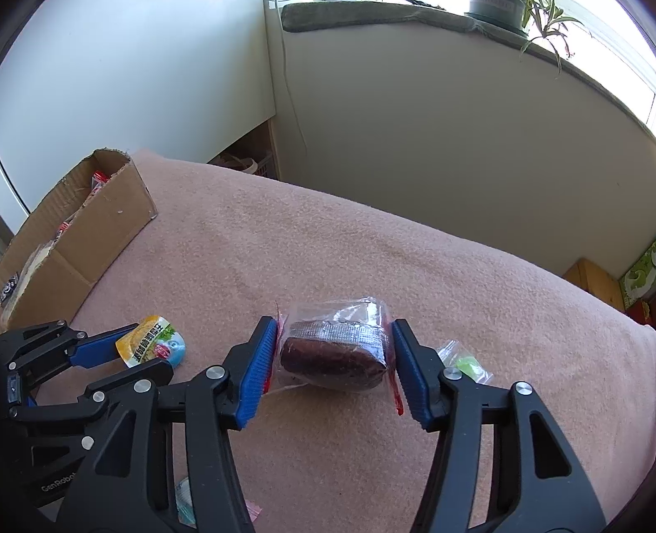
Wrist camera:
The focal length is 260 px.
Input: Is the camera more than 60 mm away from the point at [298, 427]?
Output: Yes
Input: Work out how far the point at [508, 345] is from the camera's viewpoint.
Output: Around 123 mm
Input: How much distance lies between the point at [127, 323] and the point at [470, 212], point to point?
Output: Around 661 mm
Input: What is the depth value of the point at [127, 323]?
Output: Around 139 mm
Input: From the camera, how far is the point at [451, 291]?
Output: Around 150 mm
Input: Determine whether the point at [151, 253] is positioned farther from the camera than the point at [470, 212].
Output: No
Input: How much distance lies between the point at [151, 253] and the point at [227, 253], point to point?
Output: Around 74 mm
